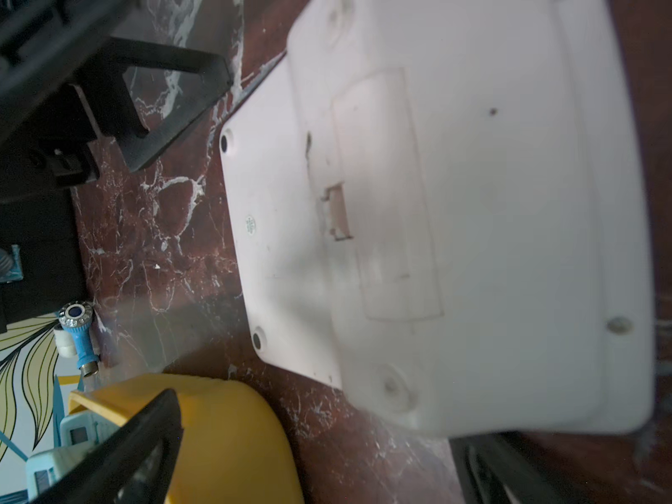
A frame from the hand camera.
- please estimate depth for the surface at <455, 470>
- The camera is 10.6 centimetres from the surface at <455, 470>.
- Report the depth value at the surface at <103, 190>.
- 30.9 centimetres or so.
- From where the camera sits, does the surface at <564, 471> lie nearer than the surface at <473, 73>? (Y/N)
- N
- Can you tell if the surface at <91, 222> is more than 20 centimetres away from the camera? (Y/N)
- Y
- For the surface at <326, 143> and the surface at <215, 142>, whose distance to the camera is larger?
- It's the surface at <215, 142>.
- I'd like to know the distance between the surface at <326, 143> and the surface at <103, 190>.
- Approximately 35.7 centimetres.
